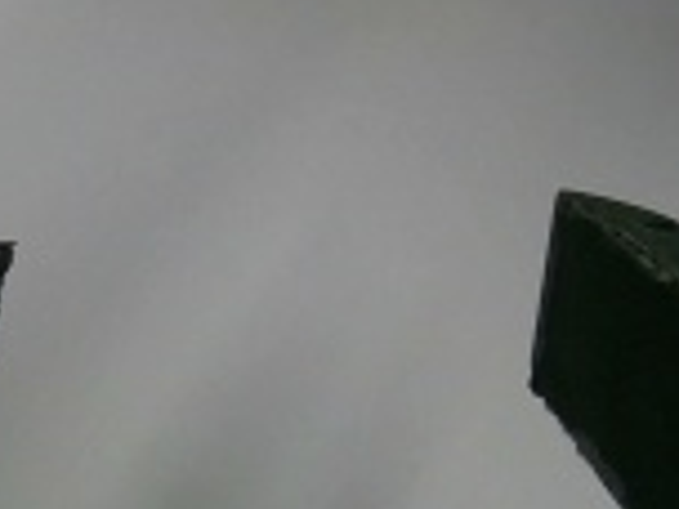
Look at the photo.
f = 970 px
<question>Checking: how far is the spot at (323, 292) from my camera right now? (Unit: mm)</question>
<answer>around 226 millimetres</answer>
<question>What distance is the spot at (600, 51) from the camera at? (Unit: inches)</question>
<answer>around 11.3 inches</answer>
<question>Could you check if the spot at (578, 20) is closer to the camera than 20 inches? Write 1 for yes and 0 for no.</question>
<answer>1</answer>
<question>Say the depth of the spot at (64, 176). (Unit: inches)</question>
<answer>around 9.0 inches</answer>
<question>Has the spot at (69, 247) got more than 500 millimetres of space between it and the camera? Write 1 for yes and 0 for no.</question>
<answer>0</answer>
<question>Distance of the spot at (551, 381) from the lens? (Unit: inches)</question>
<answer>around 4.3 inches</answer>
